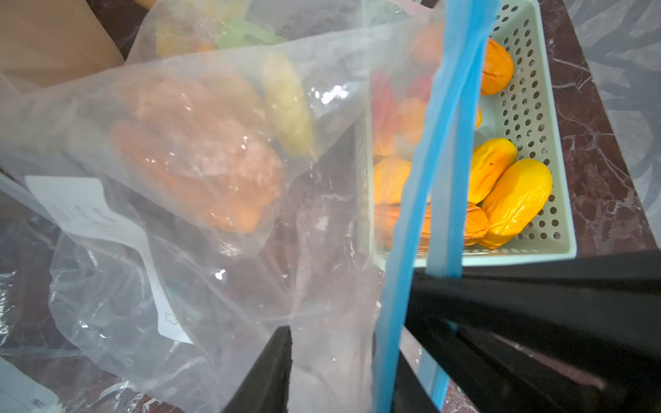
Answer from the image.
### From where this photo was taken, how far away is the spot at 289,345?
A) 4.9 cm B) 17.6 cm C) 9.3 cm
C

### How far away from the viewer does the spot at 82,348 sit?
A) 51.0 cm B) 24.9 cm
B

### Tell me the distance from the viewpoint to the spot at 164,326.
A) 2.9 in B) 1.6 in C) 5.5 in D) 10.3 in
D

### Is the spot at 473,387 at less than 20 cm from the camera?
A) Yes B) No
A

